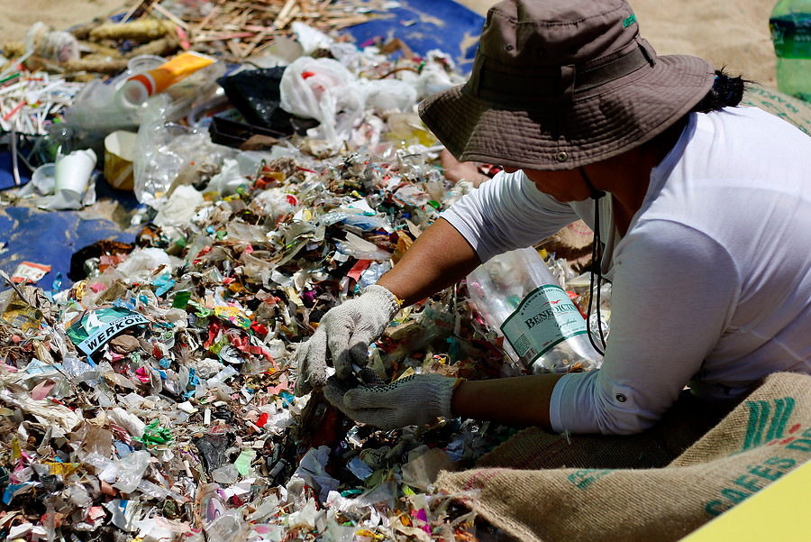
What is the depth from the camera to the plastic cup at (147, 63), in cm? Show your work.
Edge pixels: (127, 68), (165, 58)
True span parallel to the image plane ~ 34.2 cm
Span in the image = sqrt((165 - 127)**2 + (68 - 58)**2) = 39 px
Focal length ~ 600 px
Depth = focal length * true span / span in the image = 600 * 34.2 / 39 = 526.2 cm
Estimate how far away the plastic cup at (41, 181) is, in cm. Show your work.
Edge pixels: (45, 163), (45, 195)
True span parallel to the image plane ~ 22.7 cm
Span in the image = 195 - 163 = 32 px
Depth = focal length * true span / span in the image = 600 * 22.7 / 32 = 425.6 cm
